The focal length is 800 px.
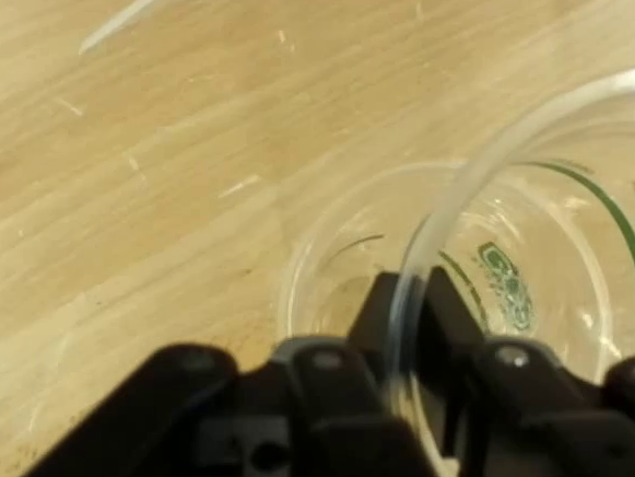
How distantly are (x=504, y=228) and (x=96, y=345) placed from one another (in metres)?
0.174

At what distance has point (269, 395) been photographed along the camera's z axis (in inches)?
4.53

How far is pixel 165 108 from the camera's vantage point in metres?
0.323

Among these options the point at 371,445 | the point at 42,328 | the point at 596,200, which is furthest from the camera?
the point at 42,328

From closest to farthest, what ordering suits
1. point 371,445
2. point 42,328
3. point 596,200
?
1. point 371,445
2. point 596,200
3. point 42,328

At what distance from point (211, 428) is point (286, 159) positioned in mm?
220

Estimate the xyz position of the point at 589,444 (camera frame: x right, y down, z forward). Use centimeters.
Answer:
(3.3, 2.5, 9.8)

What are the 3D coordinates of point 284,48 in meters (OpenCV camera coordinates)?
(-0.013, -0.075, 0.325)

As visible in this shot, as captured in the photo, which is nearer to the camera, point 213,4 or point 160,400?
point 160,400

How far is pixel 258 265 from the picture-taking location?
0.317 meters

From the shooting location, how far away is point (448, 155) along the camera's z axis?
0.321 meters

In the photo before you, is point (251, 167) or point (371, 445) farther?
point (251, 167)

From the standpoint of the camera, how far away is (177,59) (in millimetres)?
325

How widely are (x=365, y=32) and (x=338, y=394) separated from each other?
23.5cm

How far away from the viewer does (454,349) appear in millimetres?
137

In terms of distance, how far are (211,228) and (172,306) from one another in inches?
1.38

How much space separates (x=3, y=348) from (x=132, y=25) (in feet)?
0.459

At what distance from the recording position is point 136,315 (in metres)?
0.315

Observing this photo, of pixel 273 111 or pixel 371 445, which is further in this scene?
pixel 273 111

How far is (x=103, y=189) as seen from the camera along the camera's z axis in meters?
0.320

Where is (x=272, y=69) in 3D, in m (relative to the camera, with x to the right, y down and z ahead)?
(-0.018, -0.067, 0.324)

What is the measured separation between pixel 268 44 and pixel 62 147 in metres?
0.092

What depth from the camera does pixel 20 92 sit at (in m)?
0.324
